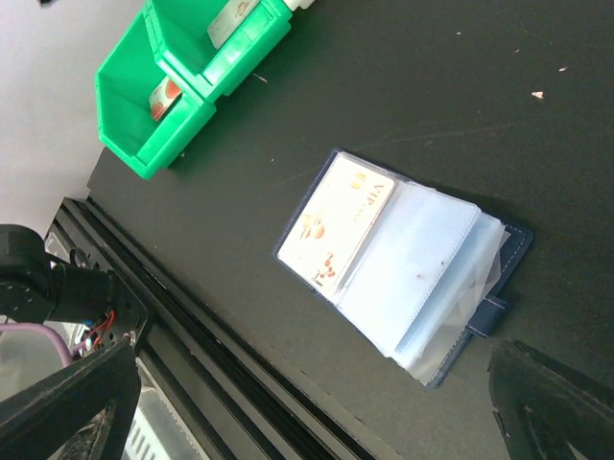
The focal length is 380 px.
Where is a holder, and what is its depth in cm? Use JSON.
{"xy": [336, 235], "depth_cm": 26.6}
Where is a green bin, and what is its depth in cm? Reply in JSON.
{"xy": [164, 144], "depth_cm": 41.2}
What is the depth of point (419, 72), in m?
0.274
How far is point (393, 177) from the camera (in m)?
0.254
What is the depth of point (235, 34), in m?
0.365
